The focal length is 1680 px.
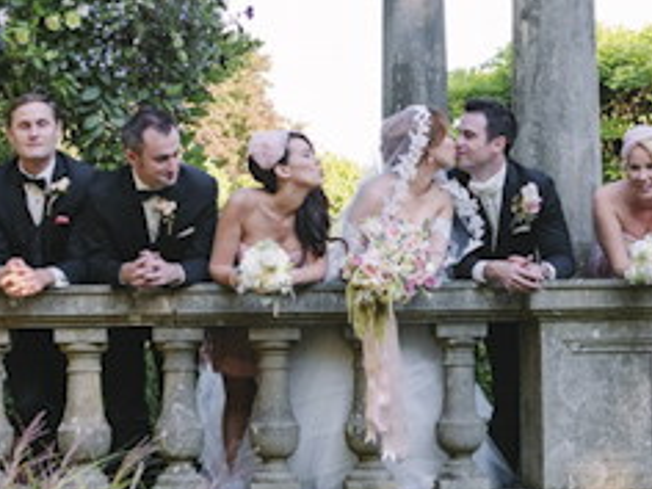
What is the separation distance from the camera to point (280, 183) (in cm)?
560

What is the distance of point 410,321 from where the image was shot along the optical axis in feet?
17.9

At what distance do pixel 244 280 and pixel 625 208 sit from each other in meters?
1.63

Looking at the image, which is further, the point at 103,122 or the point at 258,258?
the point at 103,122

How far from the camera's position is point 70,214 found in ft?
18.8

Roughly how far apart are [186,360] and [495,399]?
1.33 meters

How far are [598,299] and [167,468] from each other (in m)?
1.47

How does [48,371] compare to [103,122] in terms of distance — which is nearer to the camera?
[48,371]

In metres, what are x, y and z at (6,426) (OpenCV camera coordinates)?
(-1.00, 0.57, 5.31)

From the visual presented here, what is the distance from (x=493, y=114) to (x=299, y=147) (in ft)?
2.58

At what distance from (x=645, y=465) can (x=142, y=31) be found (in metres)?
3.64

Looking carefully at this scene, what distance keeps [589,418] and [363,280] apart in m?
0.88

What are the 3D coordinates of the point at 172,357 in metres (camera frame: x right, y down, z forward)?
(-0.48, 0.35, 5.27)

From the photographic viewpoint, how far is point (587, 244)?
685cm

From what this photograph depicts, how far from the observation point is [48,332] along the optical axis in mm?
5829

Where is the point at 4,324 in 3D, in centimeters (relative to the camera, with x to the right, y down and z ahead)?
(-101, 25, 530)

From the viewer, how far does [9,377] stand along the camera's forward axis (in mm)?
5806

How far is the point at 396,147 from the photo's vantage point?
5.95 metres

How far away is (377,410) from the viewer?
5.28 m

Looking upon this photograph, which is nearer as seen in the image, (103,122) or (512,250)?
(512,250)

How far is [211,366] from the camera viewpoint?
5.89 metres
